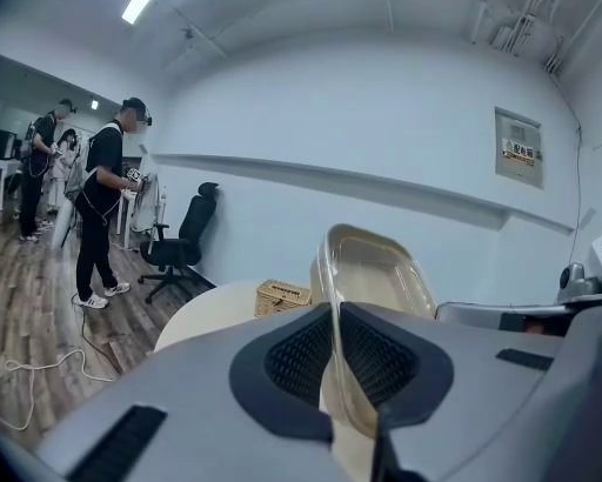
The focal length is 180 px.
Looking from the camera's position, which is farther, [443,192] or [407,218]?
[407,218]

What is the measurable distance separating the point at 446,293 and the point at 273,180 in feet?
5.520

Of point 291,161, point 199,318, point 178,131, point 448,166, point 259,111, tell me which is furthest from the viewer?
point 178,131

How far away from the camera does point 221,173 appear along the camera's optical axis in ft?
5.950

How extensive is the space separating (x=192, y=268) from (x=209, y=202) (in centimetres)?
90.5

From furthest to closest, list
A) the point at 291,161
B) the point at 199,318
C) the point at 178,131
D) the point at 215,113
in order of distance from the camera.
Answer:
1. the point at 178,131
2. the point at 215,113
3. the point at 291,161
4. the point at 199,318

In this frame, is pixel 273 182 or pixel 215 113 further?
pixel 215 113

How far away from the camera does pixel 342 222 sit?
51.40 inches

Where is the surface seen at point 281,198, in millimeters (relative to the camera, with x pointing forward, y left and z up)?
(1513, 173, 370)

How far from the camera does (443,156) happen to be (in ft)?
2.801

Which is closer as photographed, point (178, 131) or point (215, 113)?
point (215, 113)

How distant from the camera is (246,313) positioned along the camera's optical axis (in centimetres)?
58.8

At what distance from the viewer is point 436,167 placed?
2.900 ft

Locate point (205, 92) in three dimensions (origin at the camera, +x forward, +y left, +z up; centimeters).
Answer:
(181.7, 138.7, 194.2)

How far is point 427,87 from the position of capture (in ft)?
2.685

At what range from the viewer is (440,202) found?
39.24 inches

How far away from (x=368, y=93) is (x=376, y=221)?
101.7cm

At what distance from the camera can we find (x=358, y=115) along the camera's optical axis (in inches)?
42.28

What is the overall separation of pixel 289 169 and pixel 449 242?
1401mm

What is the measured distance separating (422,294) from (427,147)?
1.240 m

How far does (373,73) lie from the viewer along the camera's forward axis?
3.205 ft

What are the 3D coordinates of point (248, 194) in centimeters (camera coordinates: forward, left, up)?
(165.9, 51.0, 43.7)

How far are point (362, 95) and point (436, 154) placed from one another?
730 mm
